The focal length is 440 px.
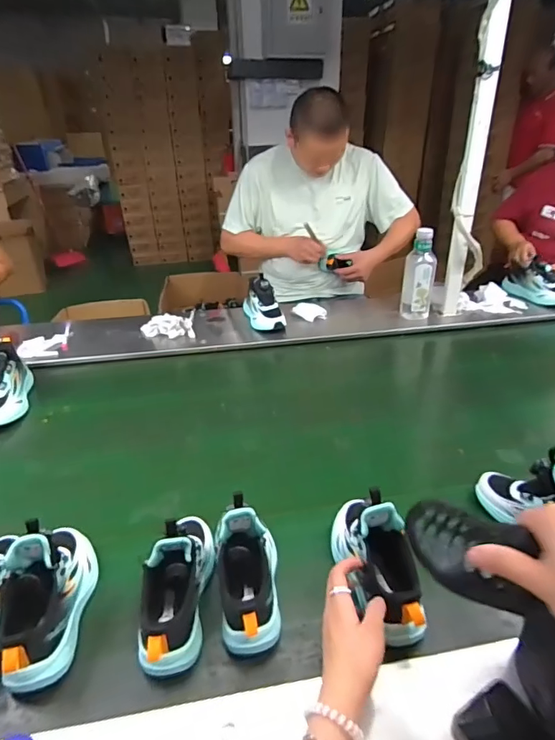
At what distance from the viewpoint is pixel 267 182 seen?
4.991 feet

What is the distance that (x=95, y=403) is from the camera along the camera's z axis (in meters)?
0.982

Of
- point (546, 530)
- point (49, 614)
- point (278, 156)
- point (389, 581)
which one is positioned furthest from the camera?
point (278, 156)

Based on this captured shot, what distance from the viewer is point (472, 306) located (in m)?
1.372

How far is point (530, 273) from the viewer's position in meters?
1.461

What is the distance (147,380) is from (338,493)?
22.59 inches

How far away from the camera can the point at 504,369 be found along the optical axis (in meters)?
1.188

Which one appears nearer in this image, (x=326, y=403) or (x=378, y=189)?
(x=326, y=403)

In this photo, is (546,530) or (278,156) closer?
(546,530)

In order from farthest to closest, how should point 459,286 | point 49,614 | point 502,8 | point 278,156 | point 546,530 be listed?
point 278,156 > point 459,286 > point 502,8 > point 49,614 > point 546,530

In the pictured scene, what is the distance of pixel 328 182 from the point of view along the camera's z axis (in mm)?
1545

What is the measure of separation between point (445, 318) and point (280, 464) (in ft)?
2.676

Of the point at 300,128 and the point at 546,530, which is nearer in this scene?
the point at 546,530

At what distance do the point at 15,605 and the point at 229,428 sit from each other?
459mm

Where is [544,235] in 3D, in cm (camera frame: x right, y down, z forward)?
(118.2, -59.6, 192.1)

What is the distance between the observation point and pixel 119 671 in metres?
0.518

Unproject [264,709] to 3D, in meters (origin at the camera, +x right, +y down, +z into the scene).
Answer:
(-0.012, 0.341, 0.455)

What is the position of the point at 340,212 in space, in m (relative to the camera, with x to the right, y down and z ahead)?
(0.229, -0.570, 1.564)

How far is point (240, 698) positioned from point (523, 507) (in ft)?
1.507

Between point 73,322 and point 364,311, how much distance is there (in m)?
0.970

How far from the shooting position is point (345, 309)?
161.1cm

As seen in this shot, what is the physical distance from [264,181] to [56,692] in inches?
57.36

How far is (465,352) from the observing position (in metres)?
1.278
